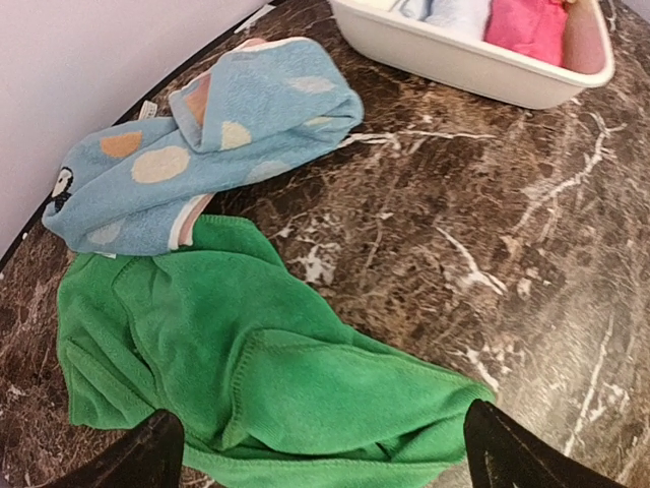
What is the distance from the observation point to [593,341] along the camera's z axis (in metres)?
0.214

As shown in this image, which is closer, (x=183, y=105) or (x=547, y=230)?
(x=547, y=230)

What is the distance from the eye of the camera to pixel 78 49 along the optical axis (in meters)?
0.227

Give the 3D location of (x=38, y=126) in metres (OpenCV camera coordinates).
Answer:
(-0.265, -0.113, 0.244)

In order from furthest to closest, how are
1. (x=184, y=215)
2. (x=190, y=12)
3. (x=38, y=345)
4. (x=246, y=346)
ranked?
(x=190, y=12)
(x=38, y=345)
(x=184, y=215)
(x=246, y=346)

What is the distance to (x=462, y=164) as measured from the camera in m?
0.263

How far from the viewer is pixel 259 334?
0.644 ft

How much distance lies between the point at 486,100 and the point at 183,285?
30.1cm

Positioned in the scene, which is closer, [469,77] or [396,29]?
[396,29]

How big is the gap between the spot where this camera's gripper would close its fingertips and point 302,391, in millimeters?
104

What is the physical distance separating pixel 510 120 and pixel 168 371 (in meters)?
0.344

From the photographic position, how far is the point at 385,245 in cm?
24.9

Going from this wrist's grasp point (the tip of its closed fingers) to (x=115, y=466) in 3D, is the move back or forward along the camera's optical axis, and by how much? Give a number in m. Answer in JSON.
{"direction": "back", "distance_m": 0.035}

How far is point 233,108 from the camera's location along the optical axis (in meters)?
0.234

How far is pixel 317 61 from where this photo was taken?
26.0 cm

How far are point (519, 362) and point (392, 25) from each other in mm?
266

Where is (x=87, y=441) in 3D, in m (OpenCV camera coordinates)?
(-0.194, 0.166, 0.218)

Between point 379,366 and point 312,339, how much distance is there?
0.046 m

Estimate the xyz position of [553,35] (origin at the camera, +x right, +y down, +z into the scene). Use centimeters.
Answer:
(21.8, -19.3, 22.9)

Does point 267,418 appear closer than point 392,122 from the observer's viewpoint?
Yes

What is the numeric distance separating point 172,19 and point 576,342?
46.9 cm

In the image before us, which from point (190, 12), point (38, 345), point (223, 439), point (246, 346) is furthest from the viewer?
point (190, 12)

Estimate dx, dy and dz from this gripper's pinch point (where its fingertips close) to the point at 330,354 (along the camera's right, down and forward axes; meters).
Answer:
(0.006, 0.009, 0.104)

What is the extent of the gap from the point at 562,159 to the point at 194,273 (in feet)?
1.063

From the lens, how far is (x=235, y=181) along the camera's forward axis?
0.239 meters

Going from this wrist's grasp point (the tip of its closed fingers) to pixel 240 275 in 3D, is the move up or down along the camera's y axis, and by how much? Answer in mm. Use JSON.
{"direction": "up", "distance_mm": 35}

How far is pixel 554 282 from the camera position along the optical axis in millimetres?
231
